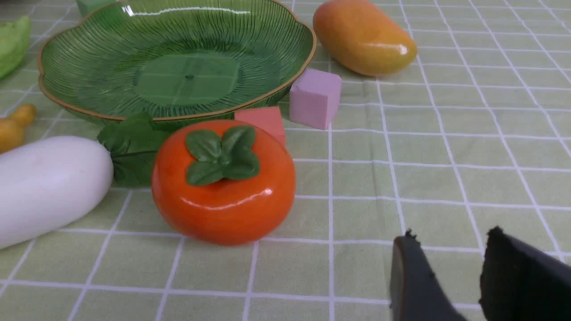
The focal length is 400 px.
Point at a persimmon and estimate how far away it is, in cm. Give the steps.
Position in the image: (223, 181)
Opposite edges: (153, 165), (294, 197)
Span in the image = sqrt((294 - 153)**2 + (197 - 165)**2) = 145 px
Real span ~ 8.5 cm
Distance = focal length * real span / span in the image = 400 * 8.5 / 145 = 23.4 cm
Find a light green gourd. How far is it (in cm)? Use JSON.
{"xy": [14, 29], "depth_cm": 40.6}
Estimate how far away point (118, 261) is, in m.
0.252
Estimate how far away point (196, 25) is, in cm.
46.1
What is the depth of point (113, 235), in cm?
26.6
